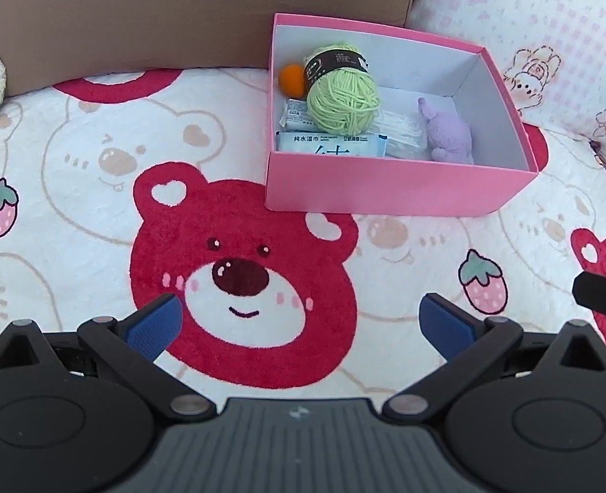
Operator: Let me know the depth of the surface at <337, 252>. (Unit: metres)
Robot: 0.390 metres
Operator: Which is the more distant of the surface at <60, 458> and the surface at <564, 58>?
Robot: The surface at <564, 58>
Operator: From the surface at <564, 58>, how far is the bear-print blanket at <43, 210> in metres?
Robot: 0.744 metres
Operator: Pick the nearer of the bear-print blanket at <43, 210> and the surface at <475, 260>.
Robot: The bear-print blanket at <43, 210>
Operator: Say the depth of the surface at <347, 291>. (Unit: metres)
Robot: 0.375 metres
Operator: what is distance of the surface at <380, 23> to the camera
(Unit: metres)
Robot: 0.398 metres
